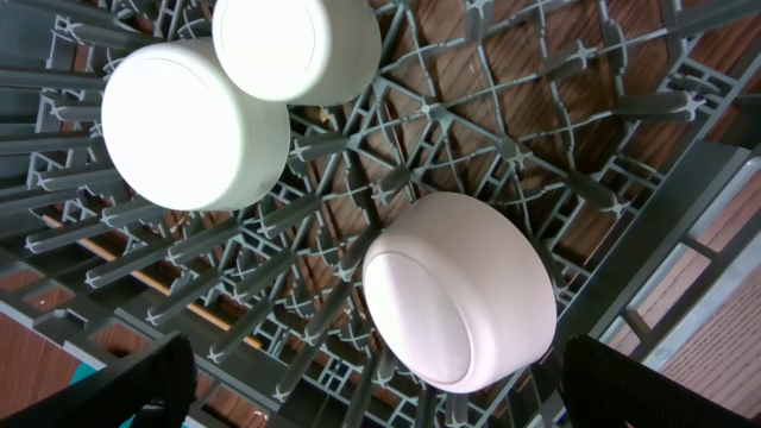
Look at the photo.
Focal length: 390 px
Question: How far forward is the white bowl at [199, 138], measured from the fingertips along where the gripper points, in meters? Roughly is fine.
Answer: 0.15

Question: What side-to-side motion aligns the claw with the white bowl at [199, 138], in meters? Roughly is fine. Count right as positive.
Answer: -0.10

